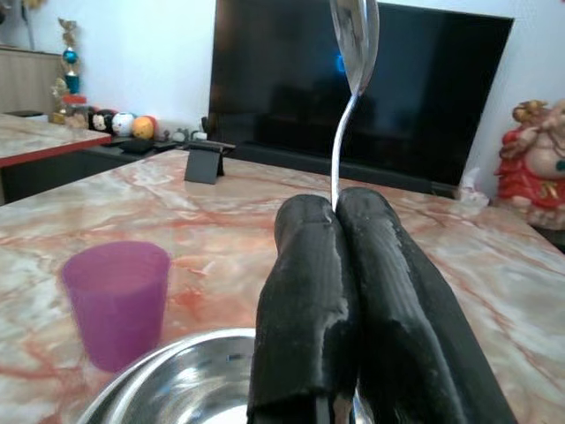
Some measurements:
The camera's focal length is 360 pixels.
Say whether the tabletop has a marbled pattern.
Yes, it does.
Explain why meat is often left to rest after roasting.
Resting helps the meat keep its juices when it is cut.
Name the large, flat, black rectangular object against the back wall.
A television.
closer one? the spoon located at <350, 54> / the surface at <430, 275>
surface at <430, 275>
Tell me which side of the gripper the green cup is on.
Left, but the cup is purple.
